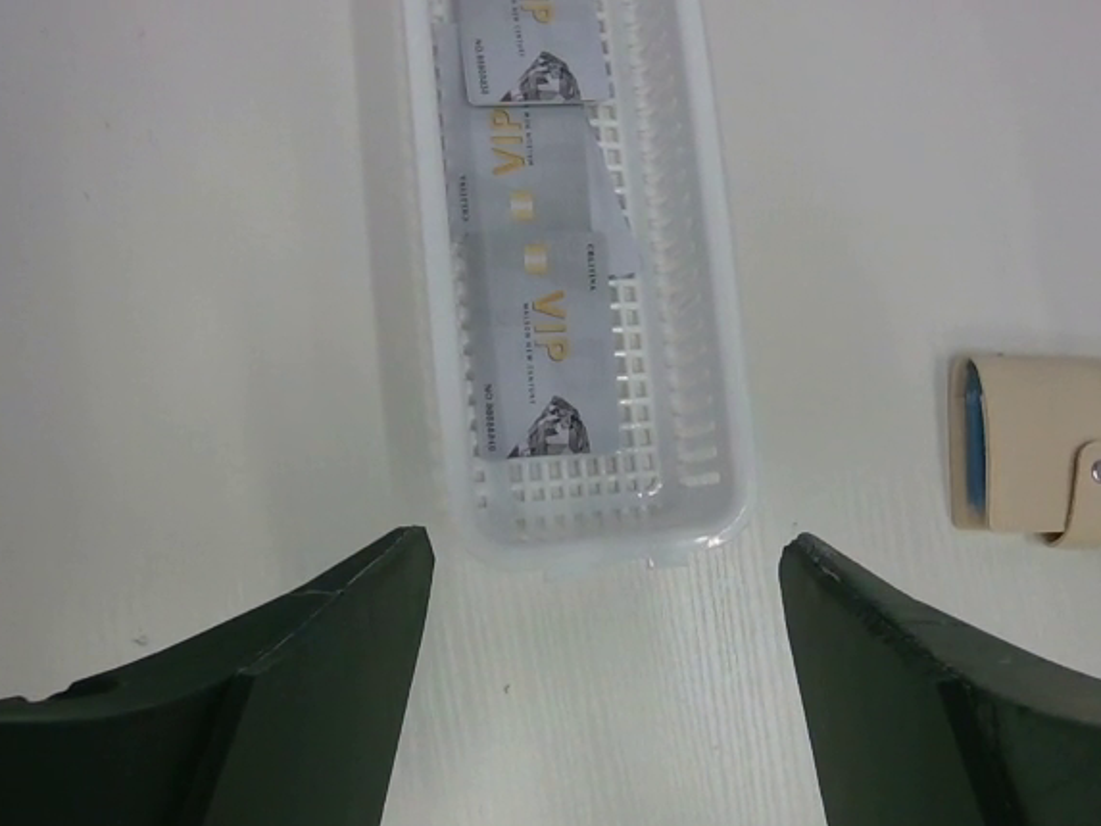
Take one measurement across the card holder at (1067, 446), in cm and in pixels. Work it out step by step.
True size ≈ 8.6 cm
Edges: (1069, 358), (1069, 546)
Apparent size = 546 - 358 = 188 px
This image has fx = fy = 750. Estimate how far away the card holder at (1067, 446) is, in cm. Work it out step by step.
Distance = focal length * true size / apparent size = 750 * 8.6 / 188 = 34.3 cm
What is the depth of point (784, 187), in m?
0.322
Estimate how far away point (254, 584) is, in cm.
26.1
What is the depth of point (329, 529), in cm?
26.8
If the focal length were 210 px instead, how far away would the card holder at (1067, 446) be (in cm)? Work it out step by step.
Distance = focal length * true size / apparent size = 210 * 8.6 / 188 = 9.6 cm
